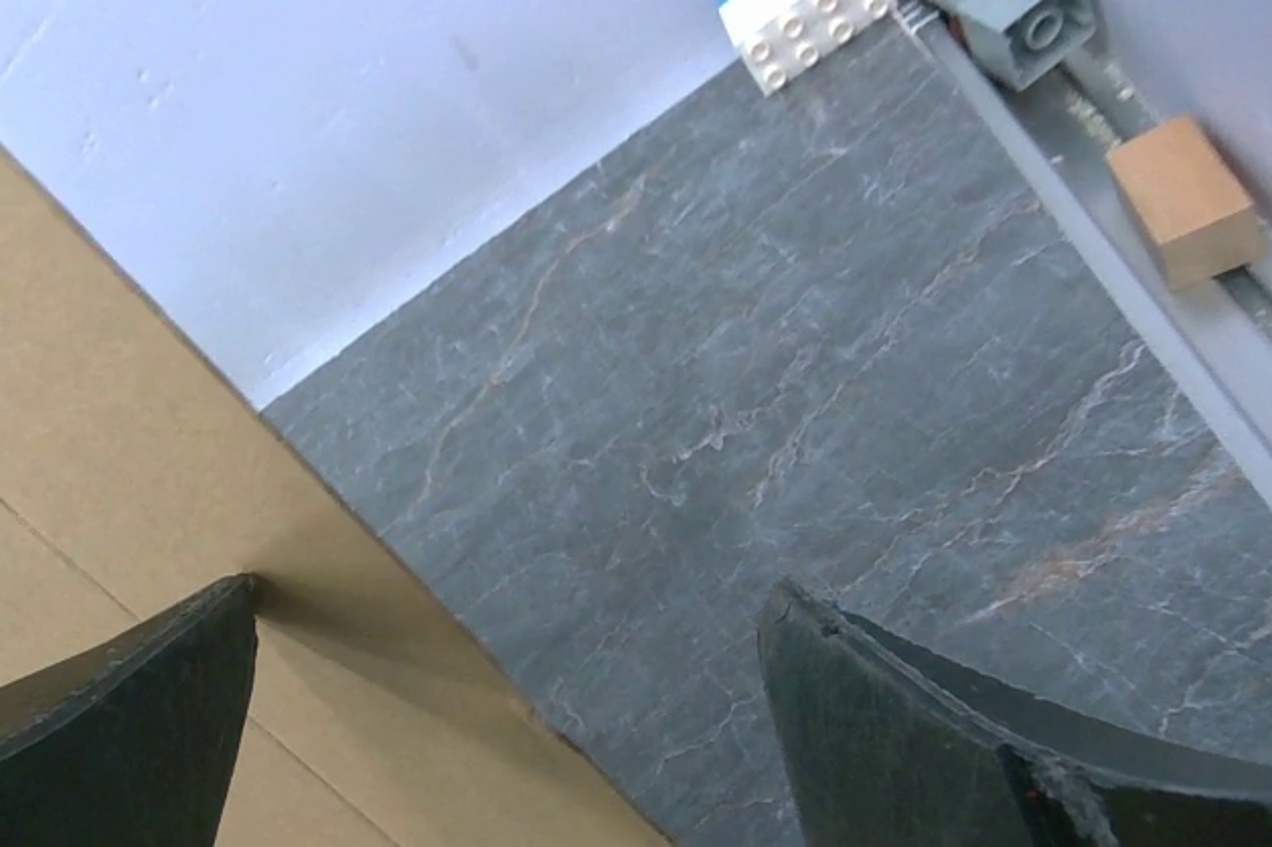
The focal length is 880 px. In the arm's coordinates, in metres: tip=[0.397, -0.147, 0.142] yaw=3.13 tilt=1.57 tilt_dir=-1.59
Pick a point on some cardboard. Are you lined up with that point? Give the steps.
Cardboard: at (3, 436)
Where the gripper would land if lowered straight down: (822, 806)
Offset right in the image ≈ -0.048 m
Offset up in the image ≈ 0.012 m
Image right, in the arm's axes = (cos(yaw), sin(yaw)) = (cos(3.13), sin(3.13)) = (-1.000, 0.012)
Image up, in the arm's axes = (-sin(yaw), cos(yaw)) = (-0.012, -1.000)
Move = offset right × image right + offset up × image up = -0.048 × (-1.000, 0.012) + 0.012 × (-0.012, -1.000) = (0.048, -0.013) m
Target = tip + move = (0.397, -0.147) + (0.048, -0.013) = (0.445, -0.160) m
Length of the move = √(0.048² + (-0.013)²) = 0.050 m
Lined up (within 0.02 m)? 0.050 ≥ 0.02, so no
